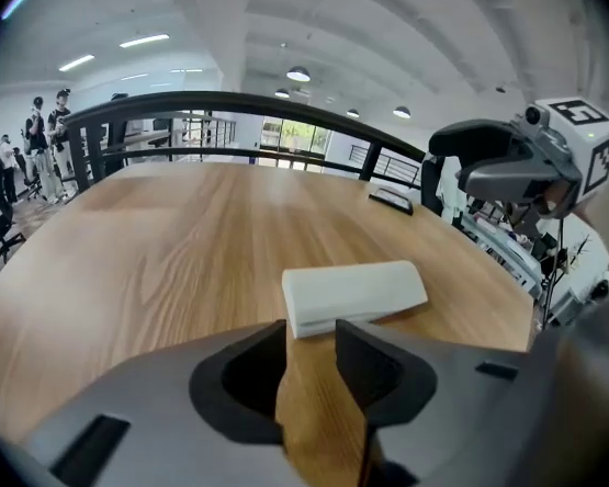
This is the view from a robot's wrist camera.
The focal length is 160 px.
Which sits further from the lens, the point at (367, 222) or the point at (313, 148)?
The point at (313, 148)
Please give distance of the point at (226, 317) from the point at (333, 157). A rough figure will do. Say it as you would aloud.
Two hundred seventy-seven inches
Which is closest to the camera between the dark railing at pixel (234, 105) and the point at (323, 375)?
The point at (323, 375)
